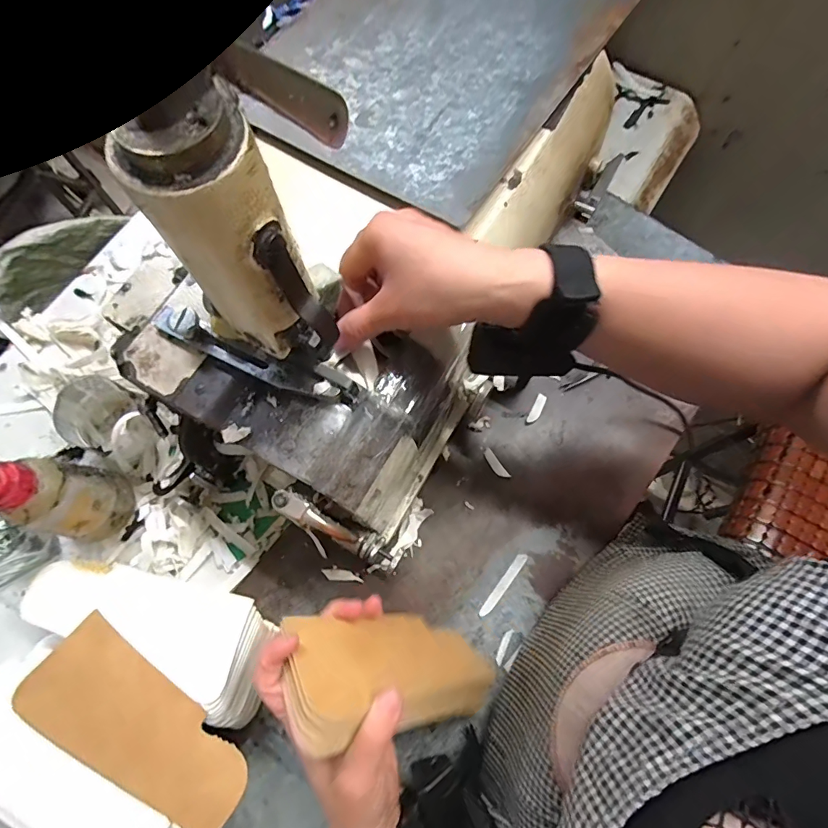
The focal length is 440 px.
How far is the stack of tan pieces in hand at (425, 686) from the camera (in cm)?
31.3
